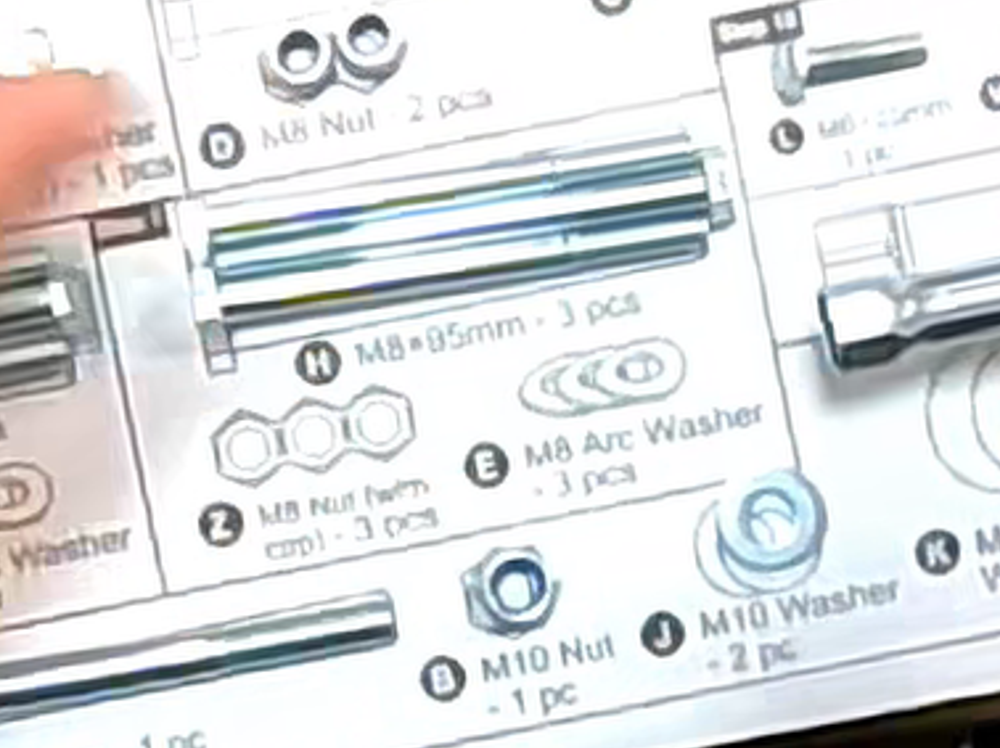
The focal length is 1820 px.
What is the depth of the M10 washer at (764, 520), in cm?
35.5
